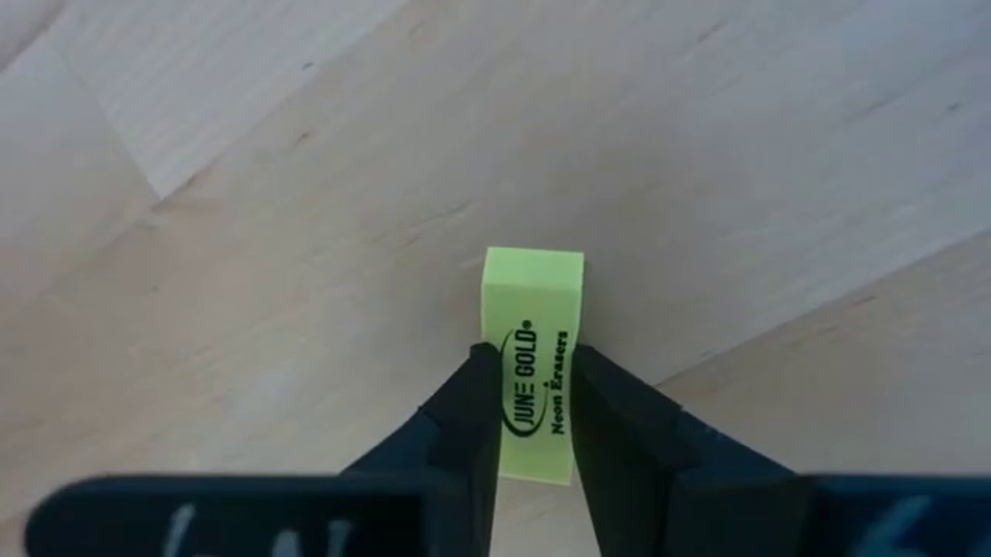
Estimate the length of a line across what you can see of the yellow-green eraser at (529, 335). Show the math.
Physical span ≈ 5.0 cm
Edges: (522, 478), (534, 249)
Span in the image = √((534 - 522)² + (478 - 249)²) = 229 px
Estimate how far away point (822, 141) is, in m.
0.093
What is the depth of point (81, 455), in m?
0.141
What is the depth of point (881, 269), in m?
0.096
